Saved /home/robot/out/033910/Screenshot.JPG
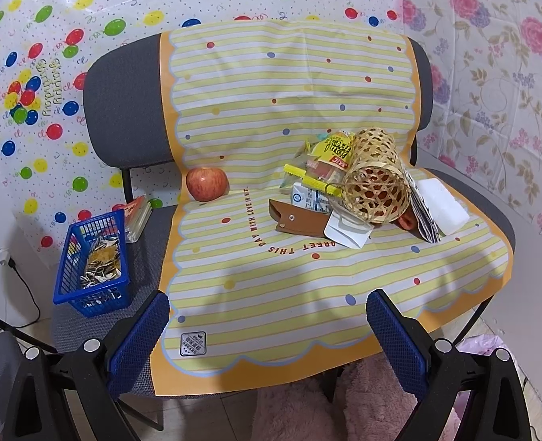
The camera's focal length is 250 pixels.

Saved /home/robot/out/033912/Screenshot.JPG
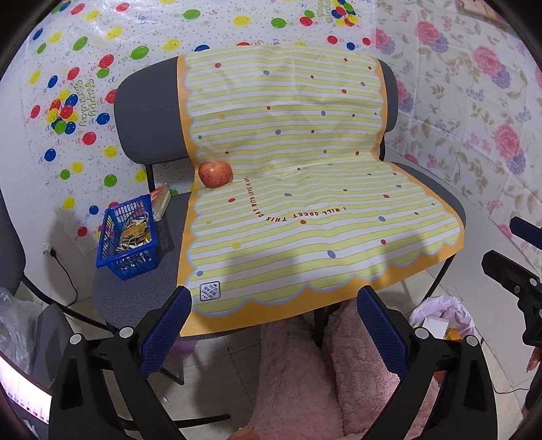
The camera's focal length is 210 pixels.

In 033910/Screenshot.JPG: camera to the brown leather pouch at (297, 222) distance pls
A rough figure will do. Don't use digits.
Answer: Fourteen inches
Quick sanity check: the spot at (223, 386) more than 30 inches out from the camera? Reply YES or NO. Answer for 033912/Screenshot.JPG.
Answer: NO
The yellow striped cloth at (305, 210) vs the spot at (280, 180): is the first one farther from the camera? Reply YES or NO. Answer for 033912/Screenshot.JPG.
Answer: NO
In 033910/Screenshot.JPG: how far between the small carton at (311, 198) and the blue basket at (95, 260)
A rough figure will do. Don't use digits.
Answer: Fourteen inches
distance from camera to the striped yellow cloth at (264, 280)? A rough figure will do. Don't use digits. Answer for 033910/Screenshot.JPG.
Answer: Eleven inches
